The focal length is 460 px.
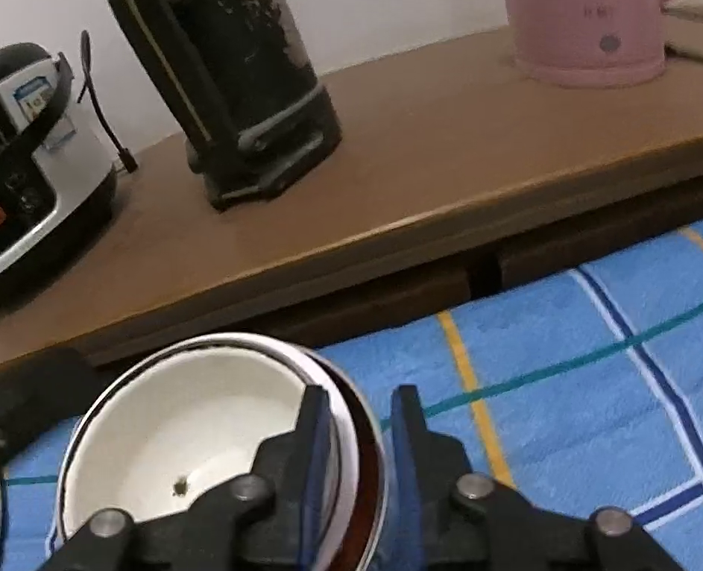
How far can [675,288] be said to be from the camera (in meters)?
0.19

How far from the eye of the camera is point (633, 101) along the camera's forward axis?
263 mm

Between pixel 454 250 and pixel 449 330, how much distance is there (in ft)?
0.14

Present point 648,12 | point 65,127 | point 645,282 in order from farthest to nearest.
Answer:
point 65,127 > point 648,12 > point 645,282

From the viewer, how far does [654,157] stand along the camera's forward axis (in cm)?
21.5

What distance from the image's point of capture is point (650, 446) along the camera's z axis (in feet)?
0.48

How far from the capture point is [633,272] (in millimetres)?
214

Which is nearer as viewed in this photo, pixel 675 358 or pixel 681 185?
pixel 675 358

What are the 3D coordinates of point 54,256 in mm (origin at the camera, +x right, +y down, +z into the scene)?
(-255, -25, 332)

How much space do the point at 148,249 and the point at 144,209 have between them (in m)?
0.09

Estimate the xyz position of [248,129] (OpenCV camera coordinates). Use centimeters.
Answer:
(-6.7, -10.1, 27.9)

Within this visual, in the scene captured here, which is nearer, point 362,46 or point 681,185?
point 681,185

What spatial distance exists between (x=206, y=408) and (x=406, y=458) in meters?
0.10

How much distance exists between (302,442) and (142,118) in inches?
23.55

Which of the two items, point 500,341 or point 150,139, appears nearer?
point 500,341

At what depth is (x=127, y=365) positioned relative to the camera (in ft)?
0.90

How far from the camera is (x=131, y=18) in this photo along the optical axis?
20.8cm

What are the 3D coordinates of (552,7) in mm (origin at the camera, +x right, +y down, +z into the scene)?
(152, -211, 275)

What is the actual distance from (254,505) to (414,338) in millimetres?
167

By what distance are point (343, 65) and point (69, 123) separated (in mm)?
354

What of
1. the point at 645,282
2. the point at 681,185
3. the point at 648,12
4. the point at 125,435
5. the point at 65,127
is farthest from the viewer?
the point at 65,127

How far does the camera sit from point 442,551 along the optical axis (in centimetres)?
6.4

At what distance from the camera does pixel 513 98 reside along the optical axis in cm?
31.5
